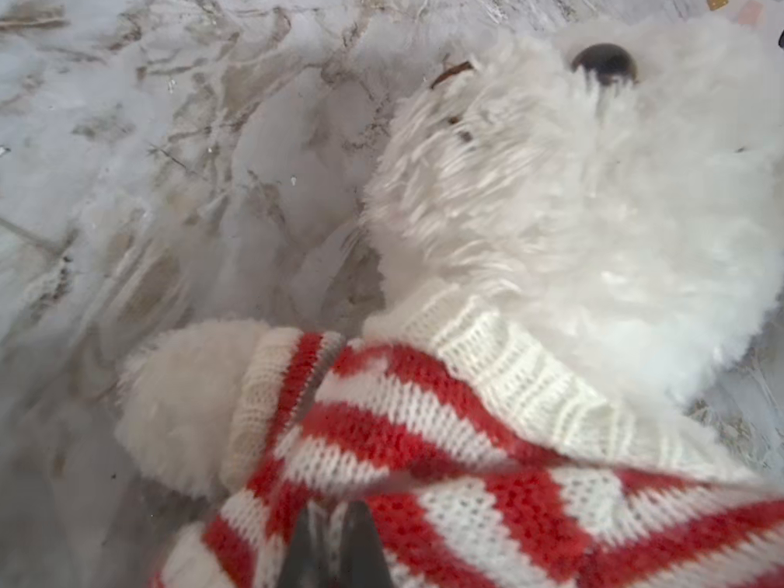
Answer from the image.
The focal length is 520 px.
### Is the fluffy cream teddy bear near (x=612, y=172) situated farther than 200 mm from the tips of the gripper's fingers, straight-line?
no

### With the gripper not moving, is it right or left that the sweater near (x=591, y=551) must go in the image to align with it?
left

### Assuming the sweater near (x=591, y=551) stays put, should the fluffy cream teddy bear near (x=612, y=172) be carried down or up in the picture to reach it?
down

